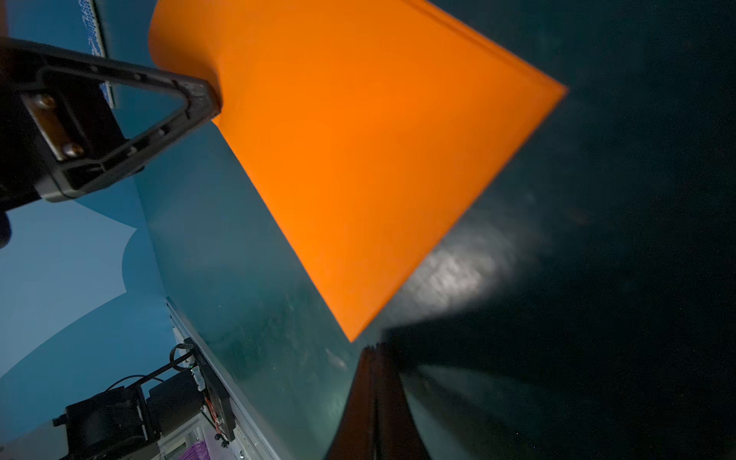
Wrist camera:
In terms of distance to the camera, between the surface at x=248, y=179 and the surface at x=256, y=38 the larger belongs to the surface at x=248, y=179.
From where the picture was taken, the surface at x=77, y=188 is about 12.4 centimeters away.
By my estimate, the surface at x=302, y=148 is 10.0 centimeters from the camera.
The surface at x=256, y=38 lies at a distance from the surface at x=248, y=179 of about 6.5 centimeters.
The z-distance from the camera to the surface at x=293, y=403 is 17.2 centimeters.
